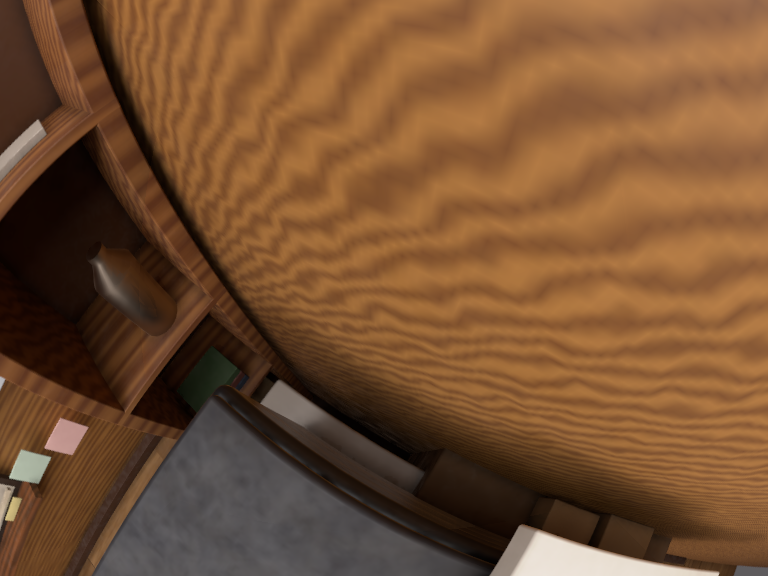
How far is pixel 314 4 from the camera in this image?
0.100 metres

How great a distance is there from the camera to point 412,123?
132mm

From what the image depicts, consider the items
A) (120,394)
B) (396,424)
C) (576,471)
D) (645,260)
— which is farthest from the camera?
(396,424)

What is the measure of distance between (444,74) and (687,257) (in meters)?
0.134

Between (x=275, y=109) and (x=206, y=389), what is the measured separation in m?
0.911

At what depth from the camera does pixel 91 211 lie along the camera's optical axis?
19.13 inches

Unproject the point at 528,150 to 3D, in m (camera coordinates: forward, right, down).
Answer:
(0.111, 0.060, -0.057)

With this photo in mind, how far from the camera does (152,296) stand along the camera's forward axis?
1.596ft

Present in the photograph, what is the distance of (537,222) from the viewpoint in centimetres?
13.5

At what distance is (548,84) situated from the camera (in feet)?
0.279

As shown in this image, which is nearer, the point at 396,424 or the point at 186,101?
the point at 186,101

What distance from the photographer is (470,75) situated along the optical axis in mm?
99

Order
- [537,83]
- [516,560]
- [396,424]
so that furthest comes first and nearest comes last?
[396,424] → [516,560] → [537,83]

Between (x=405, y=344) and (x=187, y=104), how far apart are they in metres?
0.334

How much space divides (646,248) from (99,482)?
2604 millimetres

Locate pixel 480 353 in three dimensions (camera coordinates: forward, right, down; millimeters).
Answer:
(263, 85, 58)

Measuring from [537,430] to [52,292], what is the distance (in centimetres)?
101.5

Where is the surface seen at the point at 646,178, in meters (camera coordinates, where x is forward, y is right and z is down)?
(0.085, 0.102, -0.043)

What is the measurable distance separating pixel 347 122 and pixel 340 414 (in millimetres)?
1669

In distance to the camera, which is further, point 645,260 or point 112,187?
point 112,187

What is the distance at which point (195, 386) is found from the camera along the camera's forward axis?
2.686 feet

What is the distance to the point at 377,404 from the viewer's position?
753 mm

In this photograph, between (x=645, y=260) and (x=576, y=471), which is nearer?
(x=645, y=260)
